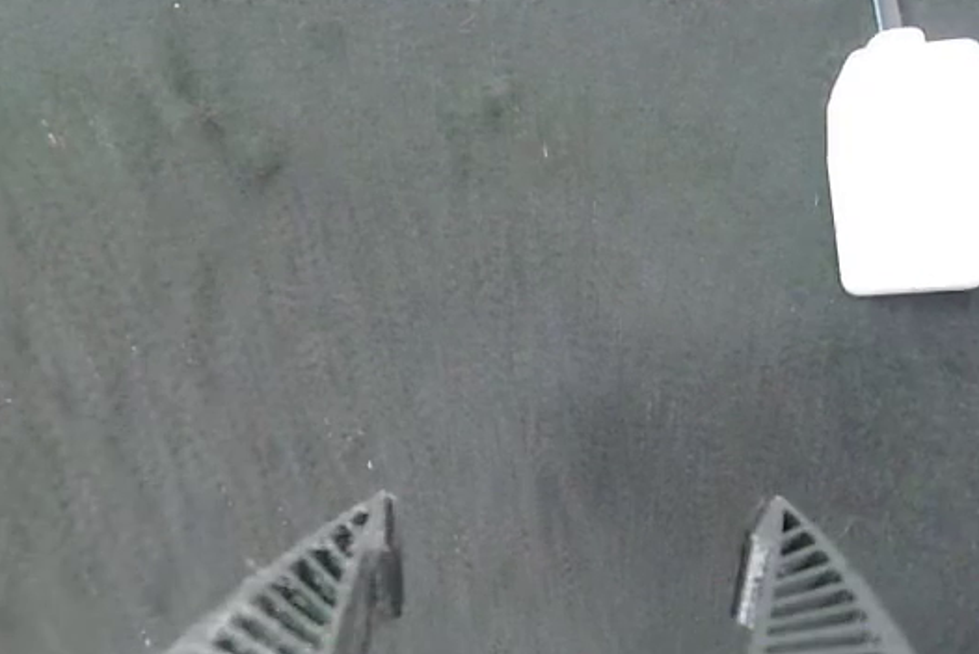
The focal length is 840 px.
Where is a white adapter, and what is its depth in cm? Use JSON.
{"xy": [925, 157], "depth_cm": 16.5}
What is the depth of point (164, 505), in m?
0.188
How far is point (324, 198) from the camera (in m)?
0.204
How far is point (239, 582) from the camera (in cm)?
18.1
